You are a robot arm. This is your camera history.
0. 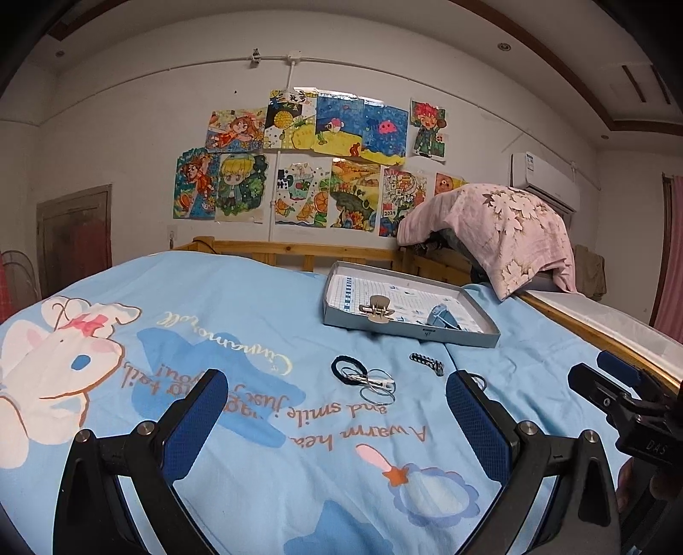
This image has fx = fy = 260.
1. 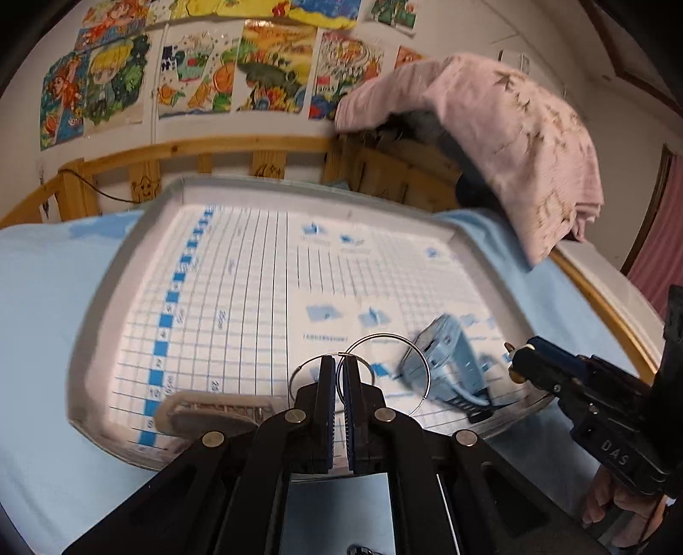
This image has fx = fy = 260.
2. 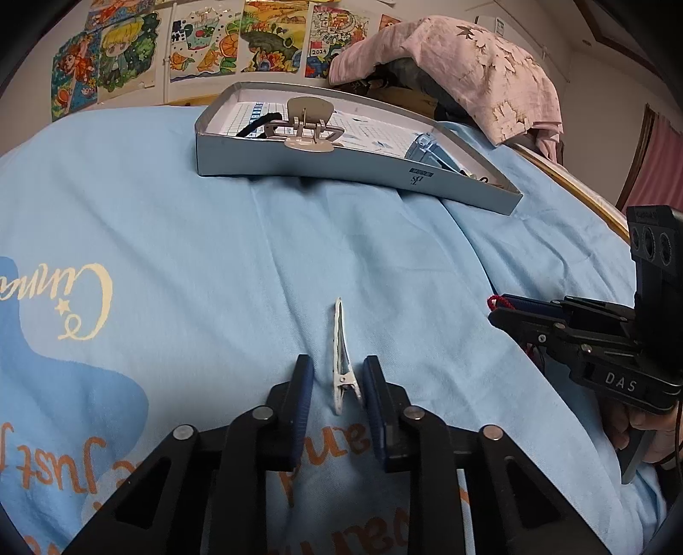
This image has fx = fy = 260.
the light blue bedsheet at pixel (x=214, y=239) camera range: 14 centimeters
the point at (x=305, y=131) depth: 16 centimeters
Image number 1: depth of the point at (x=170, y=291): 16 centimeters
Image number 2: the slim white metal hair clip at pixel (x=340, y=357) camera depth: 11 centimeters
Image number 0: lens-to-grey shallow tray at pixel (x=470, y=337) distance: 44 centimeters
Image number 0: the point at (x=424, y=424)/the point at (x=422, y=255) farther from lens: The point at (x=422, y=255)
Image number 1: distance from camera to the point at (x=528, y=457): 14 centimeters
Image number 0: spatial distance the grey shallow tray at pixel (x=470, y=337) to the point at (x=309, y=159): 114 centimeters
